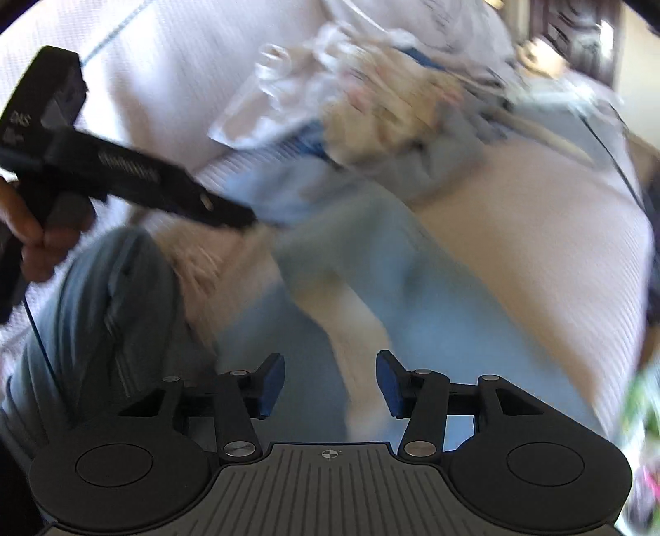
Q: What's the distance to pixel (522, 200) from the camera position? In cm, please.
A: around 30.5 cm
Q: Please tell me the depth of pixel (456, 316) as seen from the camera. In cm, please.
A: around 21.6 cm
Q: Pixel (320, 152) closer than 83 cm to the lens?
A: yes
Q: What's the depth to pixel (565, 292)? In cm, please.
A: around 23.2 cm
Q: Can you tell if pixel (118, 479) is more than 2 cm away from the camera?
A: yes
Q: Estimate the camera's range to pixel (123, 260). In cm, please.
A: around 25.0 cm
